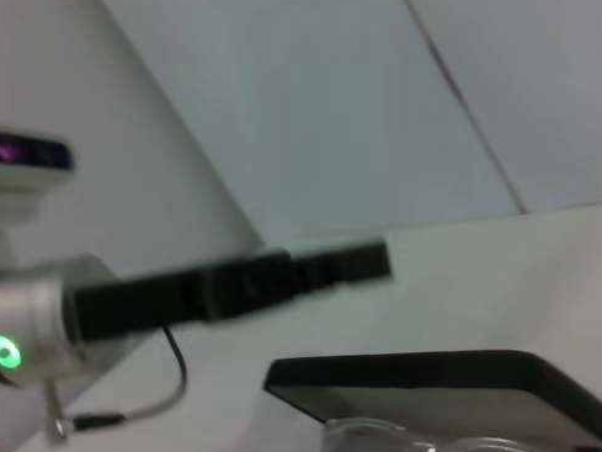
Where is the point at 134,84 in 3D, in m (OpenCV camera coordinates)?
(-0.196, -0.167, 0.877)

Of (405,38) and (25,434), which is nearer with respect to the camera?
(405,38)

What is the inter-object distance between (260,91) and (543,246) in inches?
13.03

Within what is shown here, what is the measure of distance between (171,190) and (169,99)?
4.30 inches

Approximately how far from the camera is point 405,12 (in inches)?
21.84

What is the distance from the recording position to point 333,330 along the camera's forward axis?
1.996 ft

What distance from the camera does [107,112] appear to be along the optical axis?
0.861 metres

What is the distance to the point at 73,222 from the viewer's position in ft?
2.755

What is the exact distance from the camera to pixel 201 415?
1.965ft

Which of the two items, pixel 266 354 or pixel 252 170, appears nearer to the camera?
pixel 266 354

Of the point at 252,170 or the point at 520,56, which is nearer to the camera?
the point at 520,56

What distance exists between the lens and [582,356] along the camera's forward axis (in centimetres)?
40.8

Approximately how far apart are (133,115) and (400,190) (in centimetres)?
35.7

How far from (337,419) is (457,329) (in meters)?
0.139

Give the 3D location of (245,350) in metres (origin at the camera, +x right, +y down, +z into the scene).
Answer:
(-0.050, 0.111, 0.672)

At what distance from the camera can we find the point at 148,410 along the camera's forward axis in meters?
0.666

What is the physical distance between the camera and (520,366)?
0.825 ft
